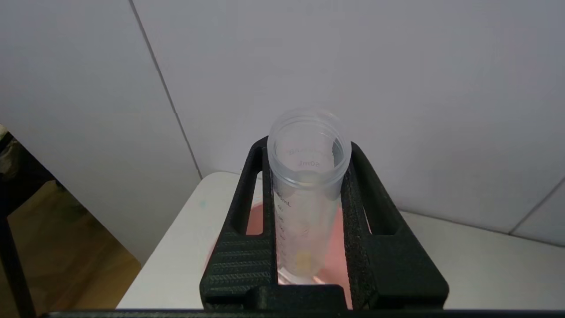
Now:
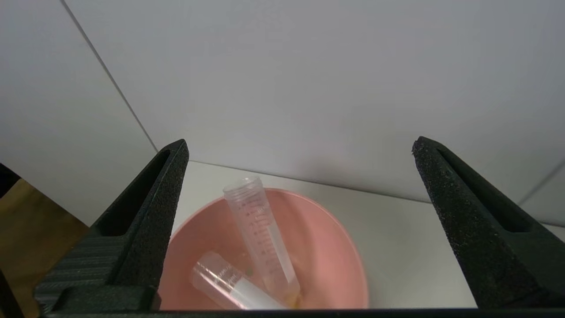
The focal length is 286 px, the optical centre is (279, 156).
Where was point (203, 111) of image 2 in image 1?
[241, 128]
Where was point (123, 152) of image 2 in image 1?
[159, 161]
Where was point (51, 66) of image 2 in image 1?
[114, 85]
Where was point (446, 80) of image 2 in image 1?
[449, 112]
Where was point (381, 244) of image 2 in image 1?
hidden
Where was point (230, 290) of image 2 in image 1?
hidden
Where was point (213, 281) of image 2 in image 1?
hidden
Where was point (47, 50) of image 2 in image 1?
[115, 73]
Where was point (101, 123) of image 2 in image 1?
[146, 135]
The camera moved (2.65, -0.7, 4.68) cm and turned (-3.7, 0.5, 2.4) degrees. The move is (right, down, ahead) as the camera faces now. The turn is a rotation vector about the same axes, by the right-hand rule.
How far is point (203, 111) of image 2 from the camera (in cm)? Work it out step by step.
In image 1: (241, 128)
Lens distortion: small
Without the rotation = (241, 128) rotated by (3.7, -0.5, -2.4) degrees = (237, 111)
Parallax in x = 237 - 203 = 34 px
Pixels from centre = 237 - 279 = -42 px
Depth = (focal length * move right - pixels from centre * move ahead) / parallax = (286 * 2.65 - (-42) * 4.68) / 34 = (757.9 - (-196.56)) / 34 = 954.46 / 34 = 28.1 cm
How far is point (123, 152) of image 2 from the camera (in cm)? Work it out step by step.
In image 1: (159, 161)
Lens distortion: small
Without the rotation = (159, 161) rotated by (3.7, -0.5, -2.4) degrees = (156, 148)
Parallax in x = 156 - 123 = 33 px
Pixels from centre = 156 - 279 = -123 px
Depth = (focal length * move right - pixels from centre * move ahead) / parallax = (286 * 2.65 - (-123) * 4.68) / 33 = (757.9 - (-575.64)) / 33 = 1333.54 / 33 = 40.4 cm
